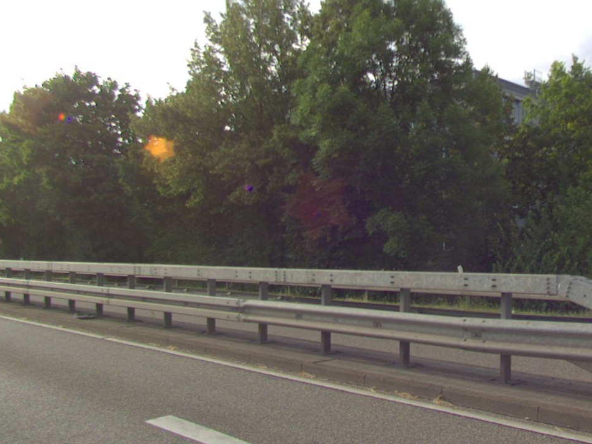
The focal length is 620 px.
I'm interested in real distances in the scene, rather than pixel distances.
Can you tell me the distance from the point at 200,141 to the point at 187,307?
18.3 meters

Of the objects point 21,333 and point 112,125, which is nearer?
point 21,333

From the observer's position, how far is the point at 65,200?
4033 centimetres

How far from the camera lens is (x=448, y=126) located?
68.3ft

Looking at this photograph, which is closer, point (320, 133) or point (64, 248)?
point (320, 133)

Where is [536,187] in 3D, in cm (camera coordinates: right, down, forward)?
(1434, -200, 3546)

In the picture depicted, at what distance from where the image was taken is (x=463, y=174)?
2122cm

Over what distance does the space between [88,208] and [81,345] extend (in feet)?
107

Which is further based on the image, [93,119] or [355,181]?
[93,119]

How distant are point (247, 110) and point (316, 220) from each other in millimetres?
6094

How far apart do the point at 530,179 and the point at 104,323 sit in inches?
969

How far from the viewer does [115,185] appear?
135ft

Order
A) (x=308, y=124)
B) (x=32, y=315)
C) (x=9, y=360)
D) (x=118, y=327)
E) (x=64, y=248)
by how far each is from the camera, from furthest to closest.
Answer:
(x=64, y=248) → (x=308, y=124) → (x=32, y=315) → (x=118, y=327) → (x=9, y=360)

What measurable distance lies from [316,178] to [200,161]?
5.74 meters

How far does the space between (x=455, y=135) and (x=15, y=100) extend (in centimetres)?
3310

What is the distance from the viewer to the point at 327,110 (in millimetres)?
21010

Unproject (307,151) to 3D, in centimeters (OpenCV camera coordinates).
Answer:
(53, -268, 2433)

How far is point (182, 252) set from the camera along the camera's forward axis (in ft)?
115

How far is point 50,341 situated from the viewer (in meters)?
10.5

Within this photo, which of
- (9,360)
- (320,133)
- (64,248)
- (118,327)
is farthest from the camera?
(64,248)

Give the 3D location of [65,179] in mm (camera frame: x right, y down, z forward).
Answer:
(-13930, -2503, 40662)

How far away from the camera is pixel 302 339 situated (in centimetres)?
1072

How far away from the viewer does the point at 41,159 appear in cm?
4230
